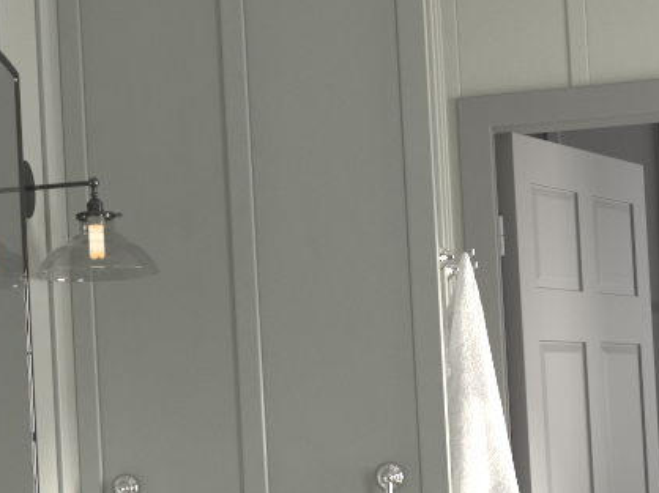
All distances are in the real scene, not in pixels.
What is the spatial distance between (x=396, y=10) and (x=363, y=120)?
23 cm

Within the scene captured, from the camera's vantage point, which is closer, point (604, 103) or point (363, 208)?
point (363, 208)

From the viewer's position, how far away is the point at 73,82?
9.62 feet

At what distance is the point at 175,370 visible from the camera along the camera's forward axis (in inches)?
112

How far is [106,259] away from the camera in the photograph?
8.26ft

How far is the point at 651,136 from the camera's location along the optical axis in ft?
16.7

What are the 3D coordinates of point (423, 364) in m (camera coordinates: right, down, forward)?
(0.19, 0.24, 2.77)

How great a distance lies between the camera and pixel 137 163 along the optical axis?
2907 mm

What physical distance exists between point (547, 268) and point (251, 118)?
53.7 inches

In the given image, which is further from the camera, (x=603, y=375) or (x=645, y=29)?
(x=603, y=375)

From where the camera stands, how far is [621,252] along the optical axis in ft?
14.3

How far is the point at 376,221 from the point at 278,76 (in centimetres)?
36

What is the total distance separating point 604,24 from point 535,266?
2.18 feet

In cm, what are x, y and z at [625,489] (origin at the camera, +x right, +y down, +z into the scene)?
(89, 73, 420)

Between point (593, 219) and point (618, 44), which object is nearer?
point (618, 44)

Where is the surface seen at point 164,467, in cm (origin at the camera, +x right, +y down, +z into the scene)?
(-34, 45, 282)

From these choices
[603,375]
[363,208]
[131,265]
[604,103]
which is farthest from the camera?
[603,375]

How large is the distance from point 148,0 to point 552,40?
1.33m

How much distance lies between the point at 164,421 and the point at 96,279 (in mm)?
333

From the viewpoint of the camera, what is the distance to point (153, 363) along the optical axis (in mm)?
2852

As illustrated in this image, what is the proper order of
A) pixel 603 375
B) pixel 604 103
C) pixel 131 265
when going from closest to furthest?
pixel 131 265 → pixel 604 103 → pixel 603 375

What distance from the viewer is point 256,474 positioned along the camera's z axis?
9.13 ft

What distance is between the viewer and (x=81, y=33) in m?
2.96
